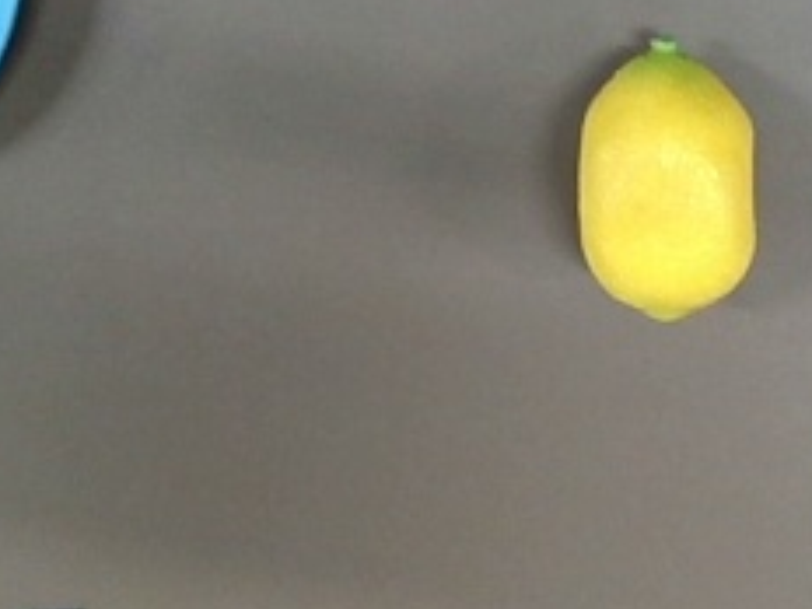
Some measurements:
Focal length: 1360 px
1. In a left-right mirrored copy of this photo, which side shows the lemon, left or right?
left
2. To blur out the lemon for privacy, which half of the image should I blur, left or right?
right
